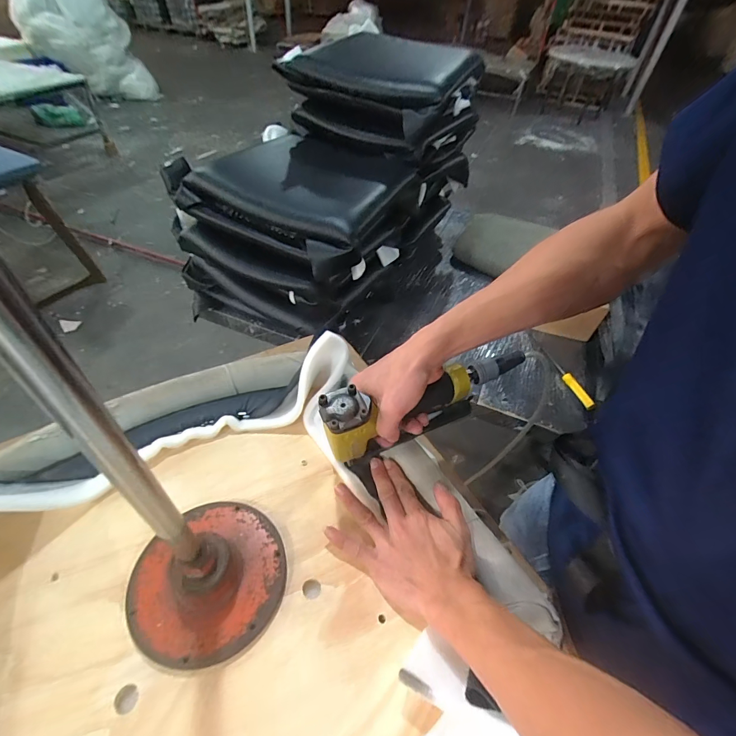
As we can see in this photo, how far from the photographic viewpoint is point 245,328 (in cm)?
117.8

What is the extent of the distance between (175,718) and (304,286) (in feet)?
2.463

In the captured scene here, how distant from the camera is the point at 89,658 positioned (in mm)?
336

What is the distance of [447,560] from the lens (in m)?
0.377

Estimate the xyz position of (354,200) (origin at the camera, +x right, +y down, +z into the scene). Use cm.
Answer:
(-3.1, -39.3, 89.0)

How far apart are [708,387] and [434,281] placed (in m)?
1.192

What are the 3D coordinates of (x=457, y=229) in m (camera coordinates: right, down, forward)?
(0.367, -0.566, 1.550)

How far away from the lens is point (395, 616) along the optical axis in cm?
37.2

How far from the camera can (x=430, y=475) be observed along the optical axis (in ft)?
1.486

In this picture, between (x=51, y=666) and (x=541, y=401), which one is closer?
(x=51, y=666)

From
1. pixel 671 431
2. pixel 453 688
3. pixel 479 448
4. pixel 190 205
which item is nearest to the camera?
pixel 671 431

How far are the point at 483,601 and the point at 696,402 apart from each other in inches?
8.77

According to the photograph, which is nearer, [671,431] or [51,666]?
[671,431]

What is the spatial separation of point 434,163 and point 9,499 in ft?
3.775

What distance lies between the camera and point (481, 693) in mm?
292

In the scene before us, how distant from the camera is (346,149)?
115.0 centimetres

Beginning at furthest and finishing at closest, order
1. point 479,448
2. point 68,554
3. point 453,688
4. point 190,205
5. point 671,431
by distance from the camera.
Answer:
point 479,448, point 190,205, point 68,554, point 453,688, point 671,431

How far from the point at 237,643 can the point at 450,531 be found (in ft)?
0.741

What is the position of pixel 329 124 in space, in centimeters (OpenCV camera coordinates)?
(-12.2, -77.3, 120.5)

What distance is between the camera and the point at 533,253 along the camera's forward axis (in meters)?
0.369

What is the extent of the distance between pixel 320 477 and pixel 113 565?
0.228m

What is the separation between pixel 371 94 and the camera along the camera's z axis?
1162 millimetres
